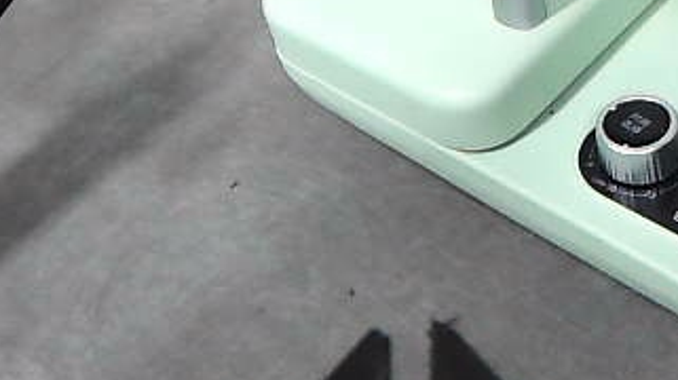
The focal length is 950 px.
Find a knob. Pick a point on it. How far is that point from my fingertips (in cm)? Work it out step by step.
Where the fingertips would meet: pixel (413, 360), depth ≈ 12.3 cm
Knob: pixel (638, 136), depth ≈ 37.9 cm
Forward = object depth - fingertip depth = 37.9 - 12.3 = 25.6 cm
Right of the fingertips ≈ 9.2 cm
Down from the fingertips ≈ -2.8 cm
Distance = sqrt(forward^2 + right^2 + down^2) = sqrt(25.6^2 + 9.2^2 + (-2.8)^2) = 27.3 cm
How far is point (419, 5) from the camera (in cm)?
44.6
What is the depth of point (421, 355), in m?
0.422
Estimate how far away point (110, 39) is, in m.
0.649
